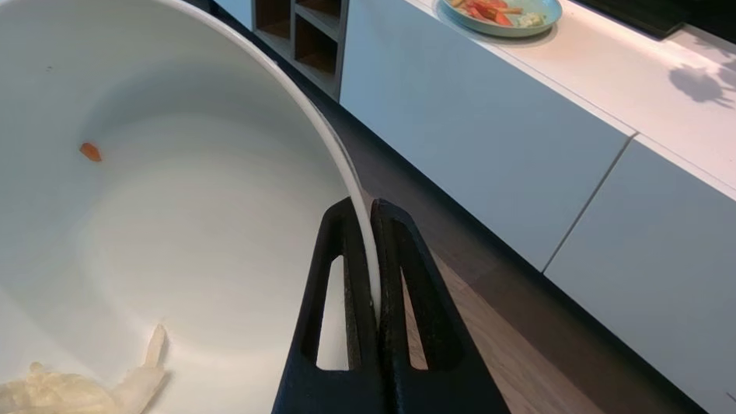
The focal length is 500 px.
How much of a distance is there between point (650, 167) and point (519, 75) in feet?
0.721

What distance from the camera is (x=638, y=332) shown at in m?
0.789

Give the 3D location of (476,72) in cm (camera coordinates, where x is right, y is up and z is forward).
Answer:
(16.9, 21.2, 81.9)

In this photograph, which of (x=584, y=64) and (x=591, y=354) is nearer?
(x=584, y=64)

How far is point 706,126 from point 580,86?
16.9 centimetres

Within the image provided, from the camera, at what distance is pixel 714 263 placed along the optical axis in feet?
2.162

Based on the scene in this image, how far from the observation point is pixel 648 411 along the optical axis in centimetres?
86.6

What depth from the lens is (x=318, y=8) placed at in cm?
112.7

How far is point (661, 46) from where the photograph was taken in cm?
85.9

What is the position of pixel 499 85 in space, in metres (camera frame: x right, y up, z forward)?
(0.198, 0.186, 0.795)

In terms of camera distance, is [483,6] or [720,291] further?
[483,6]

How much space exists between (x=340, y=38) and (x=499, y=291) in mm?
609

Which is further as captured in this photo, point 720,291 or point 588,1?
point 588,1

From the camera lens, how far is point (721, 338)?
68.9cm

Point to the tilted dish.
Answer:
[123,206]

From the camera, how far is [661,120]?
712 mm

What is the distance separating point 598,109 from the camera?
0.712m

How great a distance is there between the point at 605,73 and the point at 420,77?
0.979 ft
